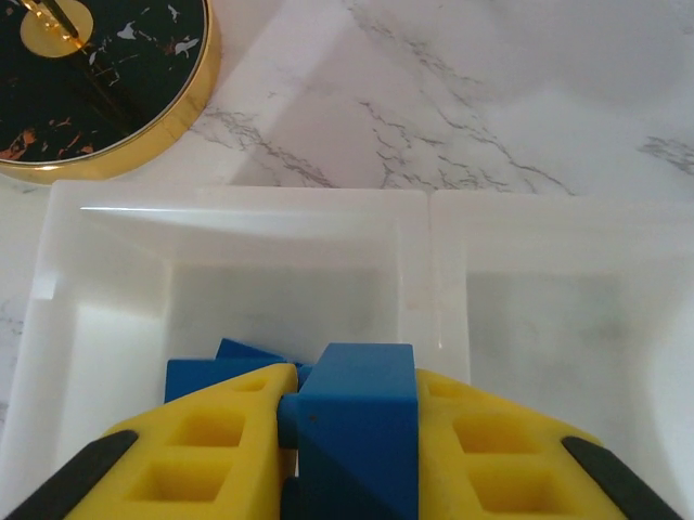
| depth gap the point at x=251, y=274 vs the blue lego near x=359, y=379 | 12.9cm |
| camera range to the point at x=124, y=379 | 15.3cm |
| lens-to-point at x=53, y=447 distance | 11.8cm |
